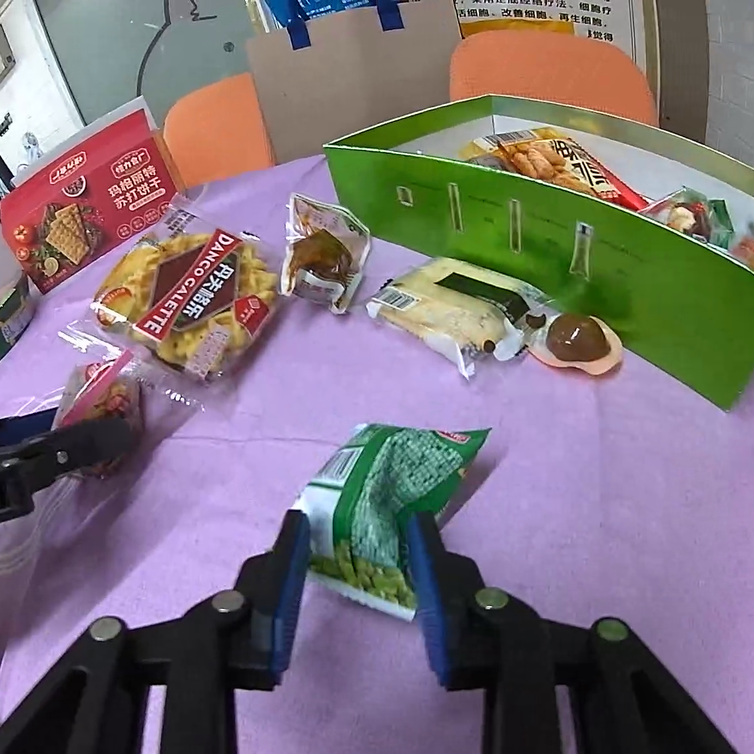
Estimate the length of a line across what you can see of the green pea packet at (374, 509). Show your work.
Actual size ~ 5.6 cm
Edge pixels: (340, 592), (408, 427)
Size in pixels = sqrt((408 - 340)**2 + (592 - 427)**2) = 178 px
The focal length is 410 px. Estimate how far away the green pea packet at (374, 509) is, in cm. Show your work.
Distance = focal length * actual size / size in pixels = 410 * 5.6 / 178 = 12.9 cm
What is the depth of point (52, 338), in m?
0.31
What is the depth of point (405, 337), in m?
0.20
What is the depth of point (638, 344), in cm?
15.5
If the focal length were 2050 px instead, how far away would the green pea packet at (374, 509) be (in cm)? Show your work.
Distance = focal length * actual size / size in pixels = 2050 * 5.6 / 178 = 64.5 cm
